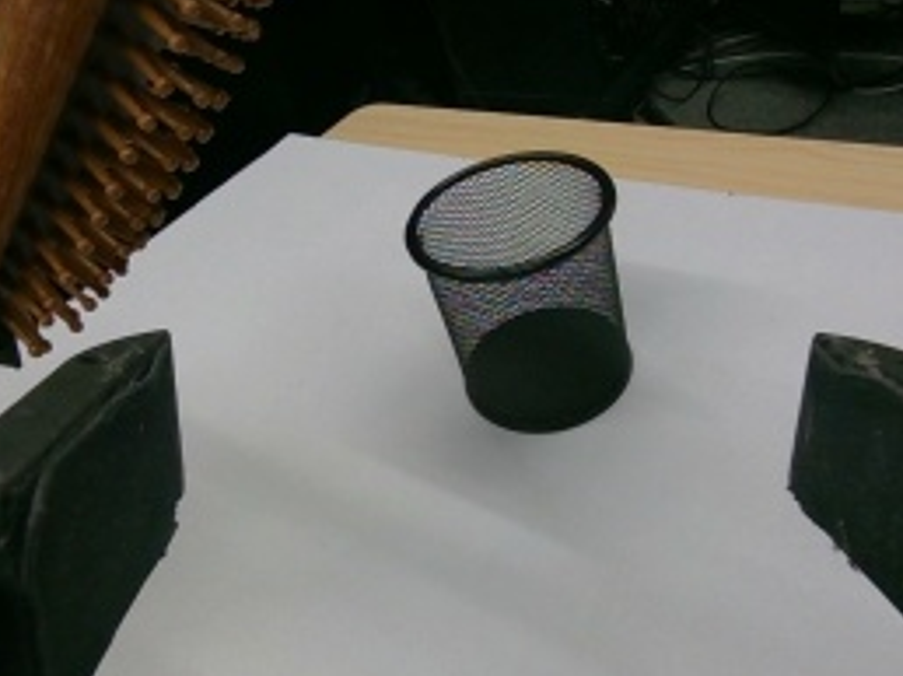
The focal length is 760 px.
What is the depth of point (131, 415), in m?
0.08
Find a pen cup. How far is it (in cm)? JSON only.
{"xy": [509, 225], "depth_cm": 35.6}
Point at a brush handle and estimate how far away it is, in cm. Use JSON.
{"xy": [36, 47], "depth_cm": 13.9}
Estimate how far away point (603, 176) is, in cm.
31.5
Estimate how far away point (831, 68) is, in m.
1.68
